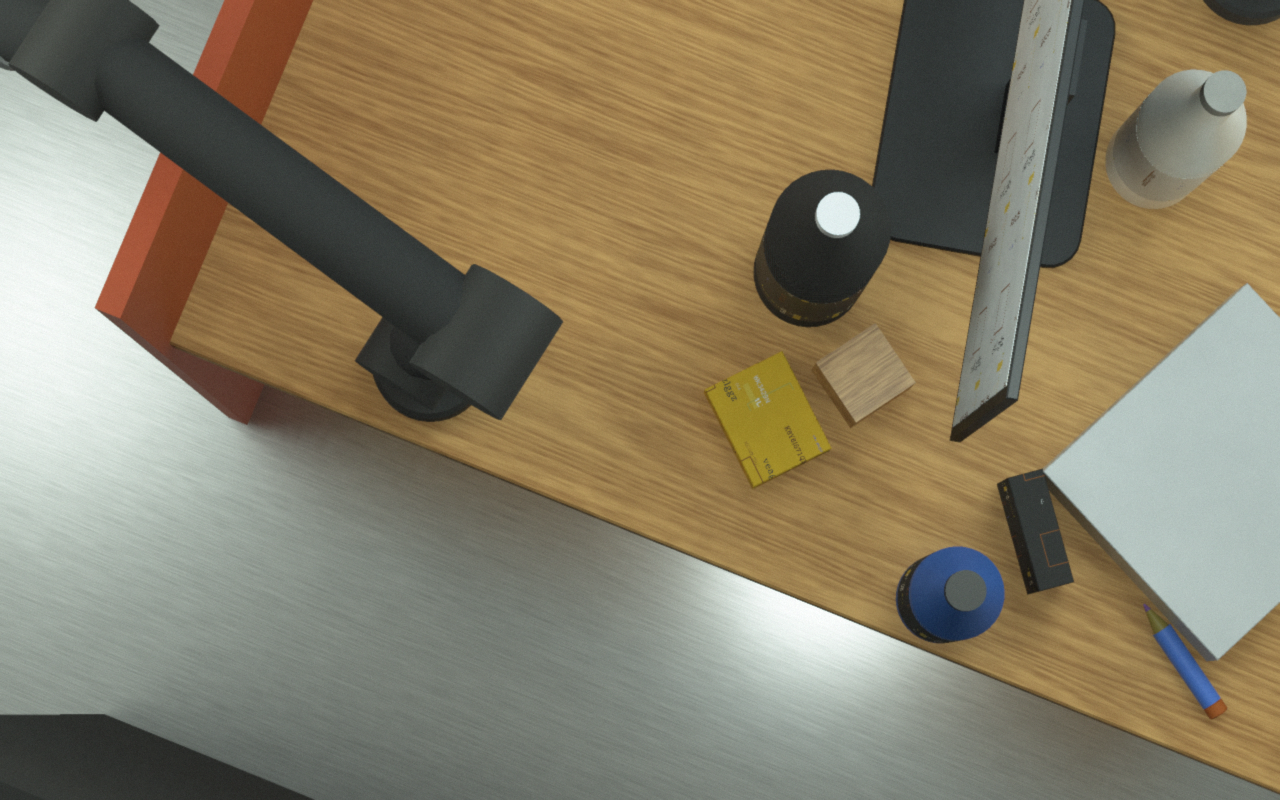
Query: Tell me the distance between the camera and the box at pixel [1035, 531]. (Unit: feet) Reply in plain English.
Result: Close to 8.3 ft.
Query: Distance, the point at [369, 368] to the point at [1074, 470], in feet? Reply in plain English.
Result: Around 1.8 ft, point to point.
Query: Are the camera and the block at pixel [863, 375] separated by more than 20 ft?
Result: no
